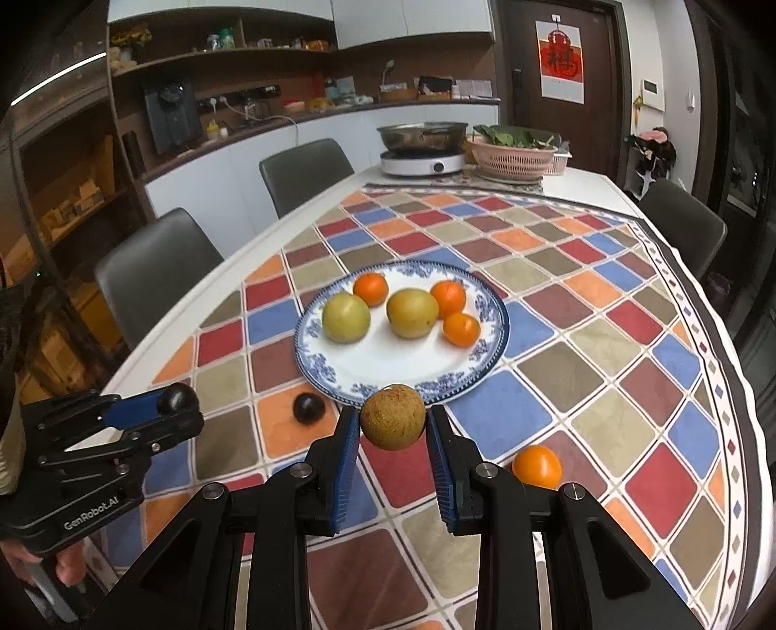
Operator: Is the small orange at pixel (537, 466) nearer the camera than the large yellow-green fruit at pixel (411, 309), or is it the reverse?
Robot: the small orange
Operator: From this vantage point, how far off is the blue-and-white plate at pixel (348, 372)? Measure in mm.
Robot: 266 millimetres
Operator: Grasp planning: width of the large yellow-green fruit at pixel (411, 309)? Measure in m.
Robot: 0.047 metres
